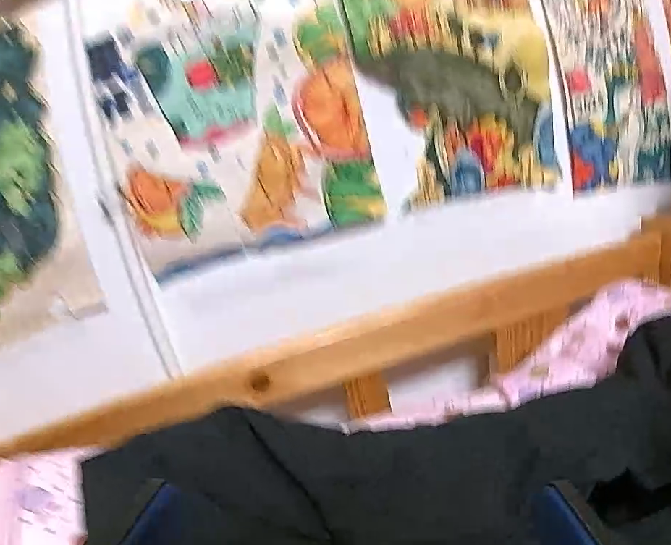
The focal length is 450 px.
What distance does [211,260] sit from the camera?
1.501 feet

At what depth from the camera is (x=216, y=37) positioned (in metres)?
0.403

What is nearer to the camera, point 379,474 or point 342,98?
point 379,474

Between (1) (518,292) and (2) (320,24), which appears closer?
(2) (320,24)

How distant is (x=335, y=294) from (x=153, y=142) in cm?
25.9

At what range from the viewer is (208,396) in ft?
1.394

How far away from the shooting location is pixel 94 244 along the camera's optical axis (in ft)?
1.373

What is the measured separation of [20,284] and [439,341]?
470mm

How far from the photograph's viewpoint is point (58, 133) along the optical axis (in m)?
0.381

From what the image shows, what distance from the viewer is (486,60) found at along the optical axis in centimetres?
47.4

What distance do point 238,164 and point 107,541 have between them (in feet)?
1.330

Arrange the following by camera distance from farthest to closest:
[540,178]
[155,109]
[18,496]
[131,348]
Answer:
[540,178], [131,348], [155,109], [18,496]

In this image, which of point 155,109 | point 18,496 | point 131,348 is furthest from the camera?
point 131,348

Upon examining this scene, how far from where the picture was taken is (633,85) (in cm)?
53.4

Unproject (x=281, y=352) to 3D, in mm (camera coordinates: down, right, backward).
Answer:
(79, -55, -439)

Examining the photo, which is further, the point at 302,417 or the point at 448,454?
the point at 302,417

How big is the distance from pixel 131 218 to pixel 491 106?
421 mm

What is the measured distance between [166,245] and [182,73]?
0.591 feet

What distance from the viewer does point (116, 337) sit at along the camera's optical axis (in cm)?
44.7

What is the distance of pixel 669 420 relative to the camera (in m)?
0.203

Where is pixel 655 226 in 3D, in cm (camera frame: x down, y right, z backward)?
(-9.2, 47.0, -54.1)

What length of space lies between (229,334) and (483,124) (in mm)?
382

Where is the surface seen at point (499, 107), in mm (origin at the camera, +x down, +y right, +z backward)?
(-209, 193, -494)
